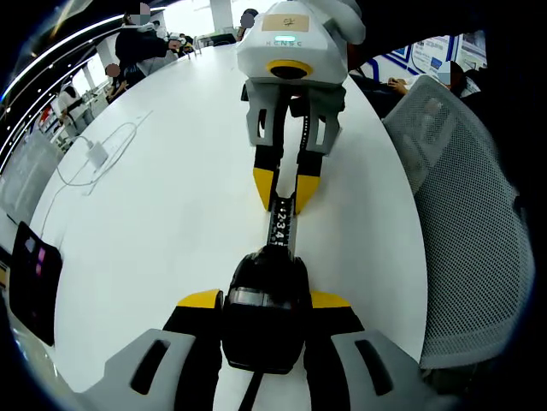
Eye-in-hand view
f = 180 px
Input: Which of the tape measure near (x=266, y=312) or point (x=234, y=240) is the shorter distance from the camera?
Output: The tape measure near (x=266, y=312).
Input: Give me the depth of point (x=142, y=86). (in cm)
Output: Approx. 65.1 centimetres.
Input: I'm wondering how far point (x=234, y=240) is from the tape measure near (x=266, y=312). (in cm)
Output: Approx. 12.3 centimetres.
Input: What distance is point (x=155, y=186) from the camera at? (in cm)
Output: Approx. 23.7 centimetres.
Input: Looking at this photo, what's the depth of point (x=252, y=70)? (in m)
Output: Approx. 0.100 metres.
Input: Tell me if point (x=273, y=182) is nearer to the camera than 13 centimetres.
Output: No.
